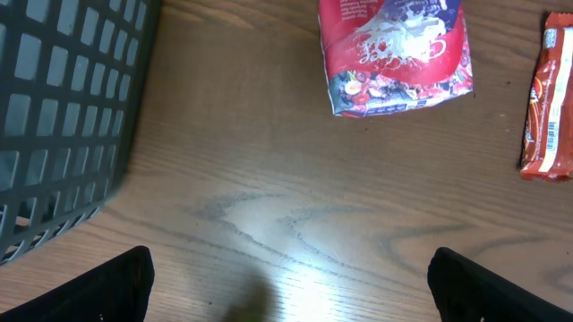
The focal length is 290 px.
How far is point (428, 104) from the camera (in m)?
0.279
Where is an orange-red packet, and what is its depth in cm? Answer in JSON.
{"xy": [548, 148], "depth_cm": 30.2}
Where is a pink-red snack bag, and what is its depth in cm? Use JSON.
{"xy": [397, 46], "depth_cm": 26.2}
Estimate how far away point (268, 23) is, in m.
0.330
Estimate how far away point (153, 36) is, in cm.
33.4
